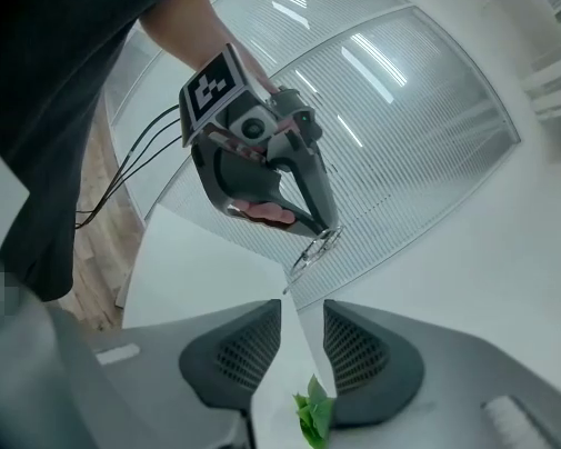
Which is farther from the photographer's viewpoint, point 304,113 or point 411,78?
point 411,78

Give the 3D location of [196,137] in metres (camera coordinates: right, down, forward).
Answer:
(-0.071, -0.071, 0.123)

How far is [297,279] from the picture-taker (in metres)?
0.77

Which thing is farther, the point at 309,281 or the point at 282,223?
the point at 309,281

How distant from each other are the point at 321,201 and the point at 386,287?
67.8cm

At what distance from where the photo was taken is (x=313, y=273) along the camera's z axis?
0.78 metres

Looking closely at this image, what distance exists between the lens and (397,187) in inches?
23.96

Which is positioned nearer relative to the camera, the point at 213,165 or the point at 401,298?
the point at 213,165

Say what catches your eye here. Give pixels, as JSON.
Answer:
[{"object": "plant", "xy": [313, 417]}]

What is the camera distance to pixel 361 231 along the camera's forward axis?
0.69 meters

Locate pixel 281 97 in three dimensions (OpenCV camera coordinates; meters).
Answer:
(-0.002, -0.118, 0.133)

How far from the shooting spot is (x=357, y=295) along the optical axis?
67.5 centimetres

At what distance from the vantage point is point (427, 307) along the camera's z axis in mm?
460

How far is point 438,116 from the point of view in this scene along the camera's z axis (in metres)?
0.47

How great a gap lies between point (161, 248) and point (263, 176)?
0.41 metres

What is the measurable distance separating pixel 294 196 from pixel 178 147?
31.27 inches

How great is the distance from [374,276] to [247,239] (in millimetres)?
633

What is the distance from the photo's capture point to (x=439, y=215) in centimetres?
56.1
